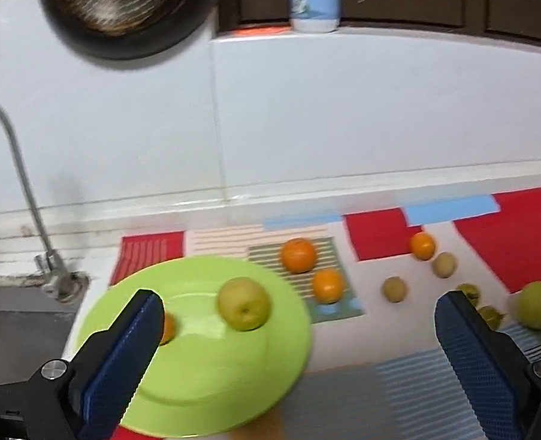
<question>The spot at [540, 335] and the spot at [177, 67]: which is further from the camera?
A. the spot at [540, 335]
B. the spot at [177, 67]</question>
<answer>B. the spot at [177, 67]</answer>
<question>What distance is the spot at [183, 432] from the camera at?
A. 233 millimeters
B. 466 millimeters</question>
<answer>A. 233 millimeters</answer>
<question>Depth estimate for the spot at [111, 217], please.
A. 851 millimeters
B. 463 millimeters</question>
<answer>B. 463 millimeters</answer>
